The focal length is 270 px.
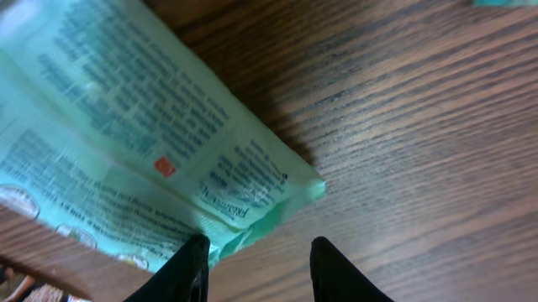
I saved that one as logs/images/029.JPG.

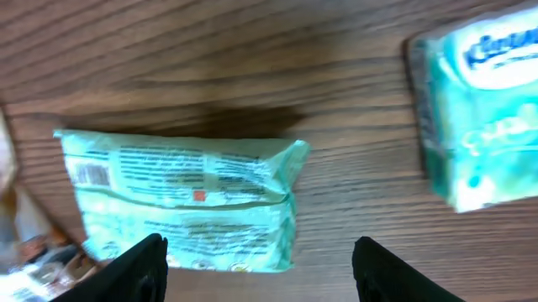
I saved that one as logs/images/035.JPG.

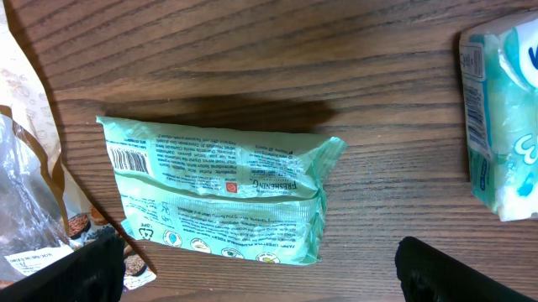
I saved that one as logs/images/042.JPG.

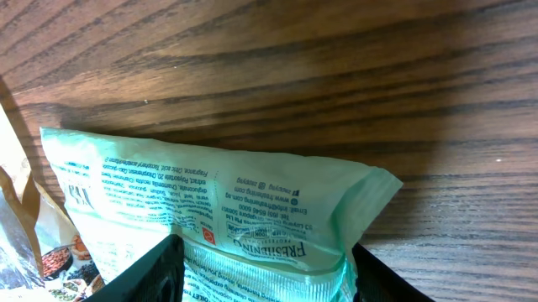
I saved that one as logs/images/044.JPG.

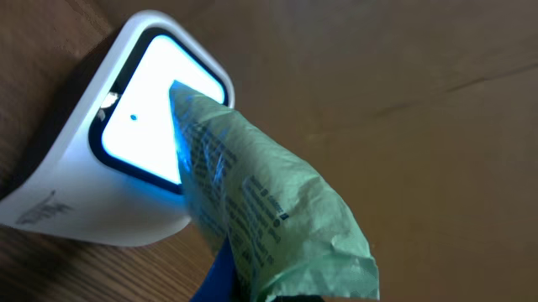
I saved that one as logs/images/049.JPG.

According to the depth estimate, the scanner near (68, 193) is 12.5 cm from the camera.
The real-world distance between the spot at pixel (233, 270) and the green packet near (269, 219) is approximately 1.5 cm.
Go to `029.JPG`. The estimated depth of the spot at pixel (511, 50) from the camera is 8.2 cm.
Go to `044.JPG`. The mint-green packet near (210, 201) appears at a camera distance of 8.1 cm.
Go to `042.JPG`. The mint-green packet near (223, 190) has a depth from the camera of 13.1 cm.
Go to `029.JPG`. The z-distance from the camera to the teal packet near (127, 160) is 8.7 cm.
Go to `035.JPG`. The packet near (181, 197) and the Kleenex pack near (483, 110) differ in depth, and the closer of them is the Kleenex pack.
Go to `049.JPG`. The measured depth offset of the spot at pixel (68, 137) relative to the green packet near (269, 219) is 4.8 cm.
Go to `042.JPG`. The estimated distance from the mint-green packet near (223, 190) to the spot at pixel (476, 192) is 11.5 cm.
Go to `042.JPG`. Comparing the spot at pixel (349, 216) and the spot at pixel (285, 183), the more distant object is the spot at pixel (349, 216).
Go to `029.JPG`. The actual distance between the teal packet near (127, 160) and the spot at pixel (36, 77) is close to 3.3 cm.
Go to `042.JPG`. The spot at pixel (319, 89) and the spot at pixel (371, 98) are 2.3 cm apart.
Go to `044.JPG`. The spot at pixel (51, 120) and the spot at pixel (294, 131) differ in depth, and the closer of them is the spot at pixel (294, 131).
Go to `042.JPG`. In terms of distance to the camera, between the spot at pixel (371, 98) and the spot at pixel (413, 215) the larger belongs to the spot at pixel (413, 215).
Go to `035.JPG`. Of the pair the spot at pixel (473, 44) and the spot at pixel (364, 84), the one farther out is the spot at pixel (364, 84).
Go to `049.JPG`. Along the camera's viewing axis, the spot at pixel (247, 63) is 24.3 cm out.
